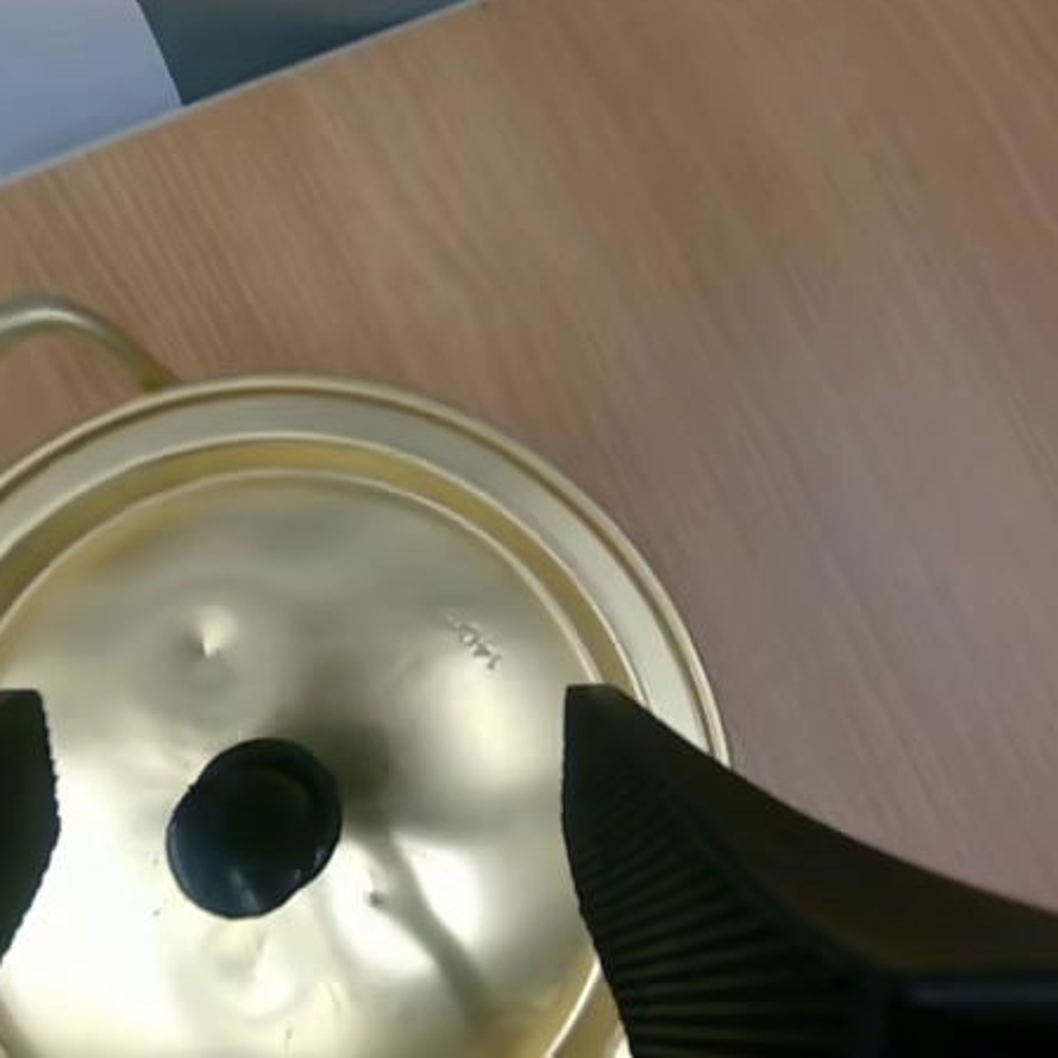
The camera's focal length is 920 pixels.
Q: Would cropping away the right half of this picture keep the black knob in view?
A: yes
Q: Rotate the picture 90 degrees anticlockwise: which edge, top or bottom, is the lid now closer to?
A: bottom
